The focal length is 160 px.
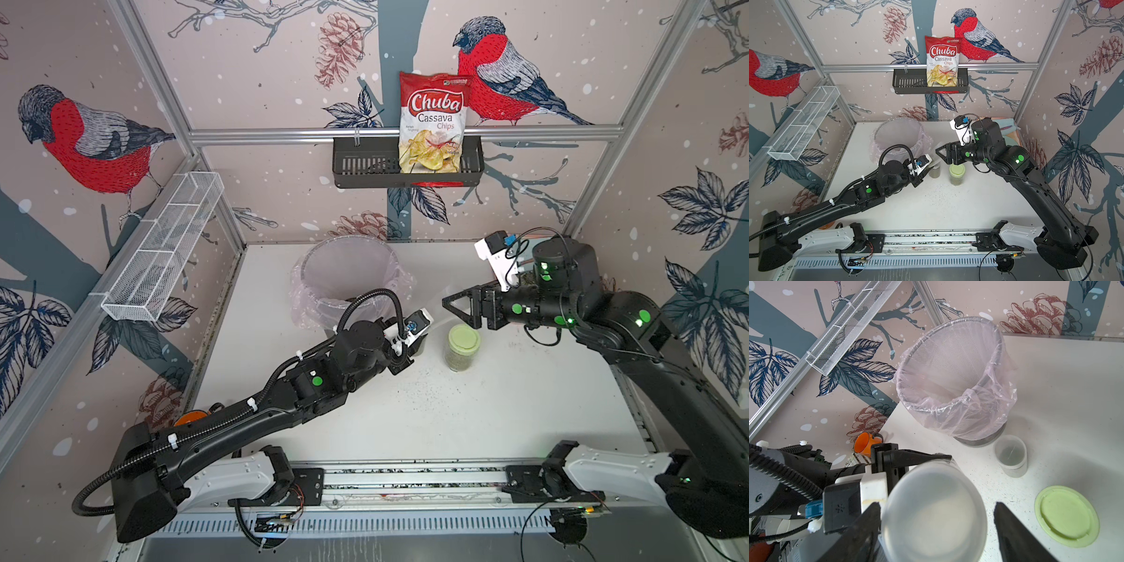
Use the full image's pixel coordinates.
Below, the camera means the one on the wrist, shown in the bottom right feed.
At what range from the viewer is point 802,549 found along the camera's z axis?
671mm

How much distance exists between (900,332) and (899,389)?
0.511 m

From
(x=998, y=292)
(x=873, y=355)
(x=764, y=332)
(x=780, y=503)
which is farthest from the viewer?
(x=873, y=355)

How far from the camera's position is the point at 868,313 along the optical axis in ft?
1.847

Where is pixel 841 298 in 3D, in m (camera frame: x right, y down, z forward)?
(-0.338, -0.407, 0.556)

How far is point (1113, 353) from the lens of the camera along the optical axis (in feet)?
1.416

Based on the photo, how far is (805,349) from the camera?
53.7 centimetres

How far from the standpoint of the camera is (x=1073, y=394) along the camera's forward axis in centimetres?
43.6

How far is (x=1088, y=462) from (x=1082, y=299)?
1.382 ft

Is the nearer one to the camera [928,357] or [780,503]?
[780,503]

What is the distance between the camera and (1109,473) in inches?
13.43

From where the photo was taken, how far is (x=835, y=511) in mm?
116

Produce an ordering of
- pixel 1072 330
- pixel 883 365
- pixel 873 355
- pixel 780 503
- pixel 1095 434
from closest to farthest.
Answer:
pixel 780 503 < pixel 1095 434 < pixel 1072 330 < pixel 873 355 < pixel 883 365

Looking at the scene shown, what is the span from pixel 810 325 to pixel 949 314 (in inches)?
23.04

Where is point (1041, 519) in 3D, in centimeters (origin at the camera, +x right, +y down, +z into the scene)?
(16.9, 14.8, 25.9)

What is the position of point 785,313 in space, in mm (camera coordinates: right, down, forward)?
(-463, -309, 479)

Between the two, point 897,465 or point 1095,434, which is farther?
point 1095,434

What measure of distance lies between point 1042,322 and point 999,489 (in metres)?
0.552

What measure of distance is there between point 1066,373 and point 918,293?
688 mm

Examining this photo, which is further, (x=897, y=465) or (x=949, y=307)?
(x=949, y=307)

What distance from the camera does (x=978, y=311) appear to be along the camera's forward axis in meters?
0.674

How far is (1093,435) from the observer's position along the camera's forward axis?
0.380m

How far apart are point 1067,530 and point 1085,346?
19.46 inches
